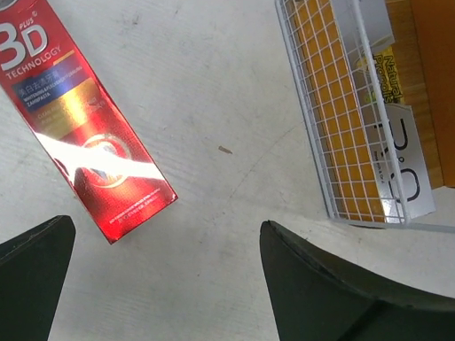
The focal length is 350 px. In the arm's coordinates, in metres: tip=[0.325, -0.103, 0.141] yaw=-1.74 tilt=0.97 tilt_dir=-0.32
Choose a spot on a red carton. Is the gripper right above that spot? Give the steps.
Red carton: at (3, 11)
Where the gripper would land: (145, 221)
Error right in the picture ≈ -0.093 m
Error up in the picture ≈ 0.132 m
Picture right, in the arm's axes = (cos(yaw), sin(yaw)) = (cos(-1.74), sin(-1.74)) = (-0.168, -0.986)
Picture up, in the arm's axes = (-sin(yaw), cos(yaw)) = (0.986, -0.168)
Move = error right × picture right + error up × picture up = -0.093 × (-0.168, -0.986) + 0.132 × (0.986, -0.168) = (0.146, 0.070) m
New position = tip + move = (0.325, -0.103) + (0.146, 0.070) = (0.471, -0.033) m
Length of the move = √(0.146² + 0.070²) = 0.162 m
Lined up (within 0.02 m)? 0.162 ≥ 0.02, so no
